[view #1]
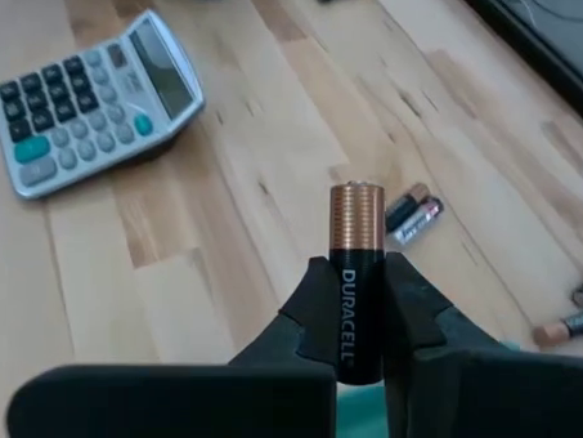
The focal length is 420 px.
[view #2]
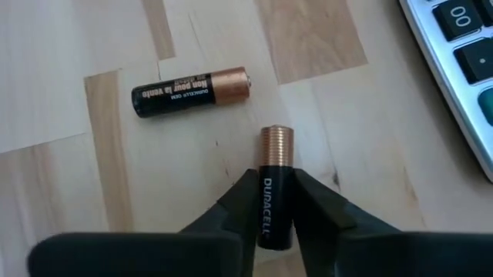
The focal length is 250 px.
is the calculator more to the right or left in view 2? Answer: Right
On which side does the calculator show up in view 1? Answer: Left
